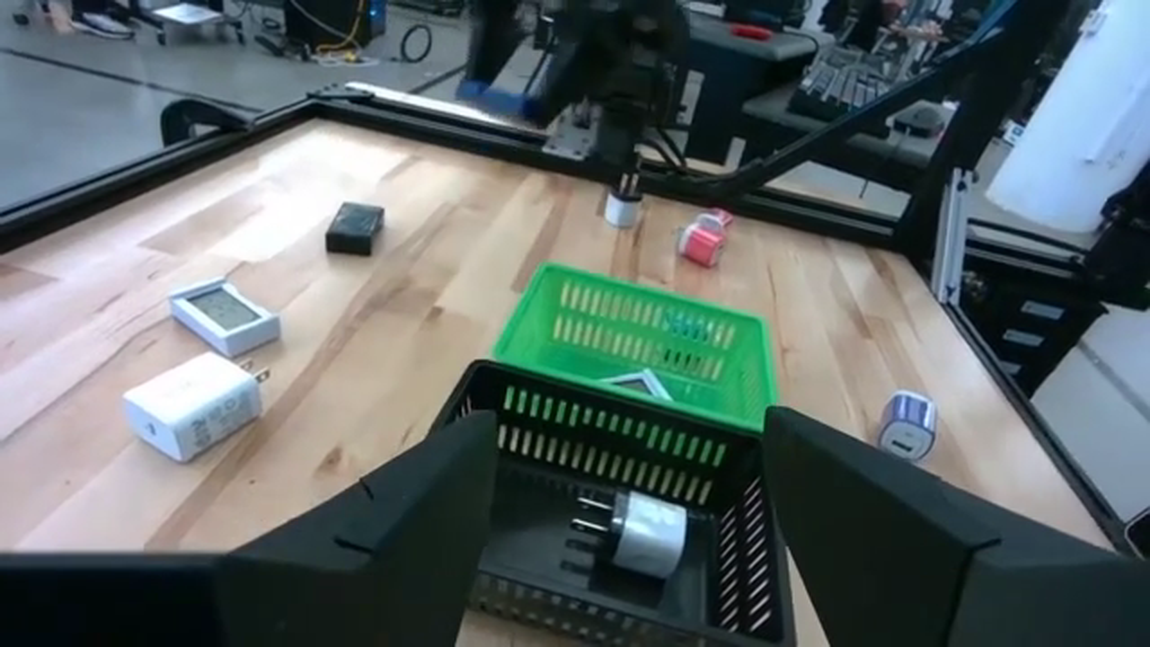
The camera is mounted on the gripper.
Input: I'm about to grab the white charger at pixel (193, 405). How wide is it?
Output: 4.2 cm.
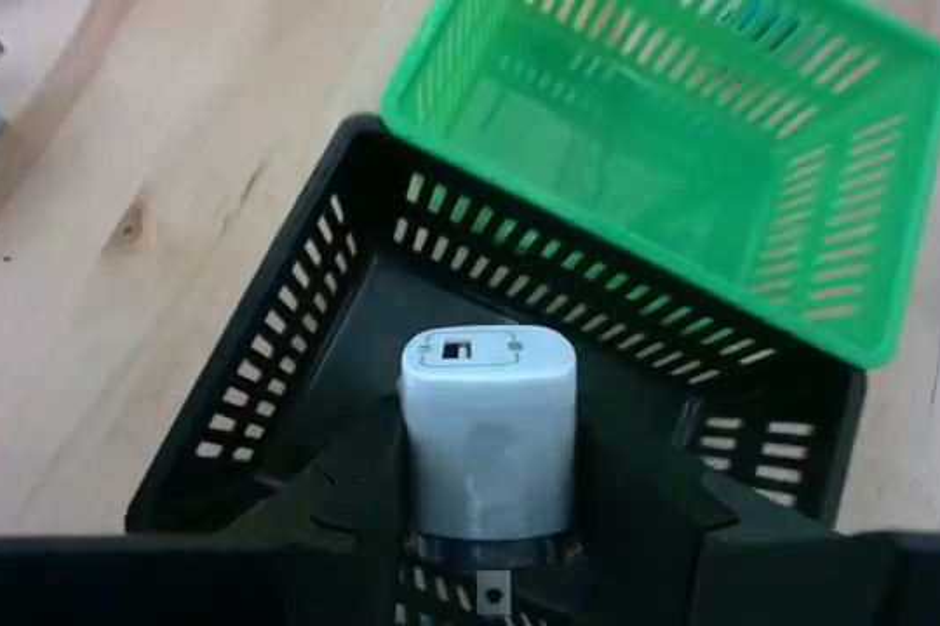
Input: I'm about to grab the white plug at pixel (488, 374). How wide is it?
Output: 2.5 cm.
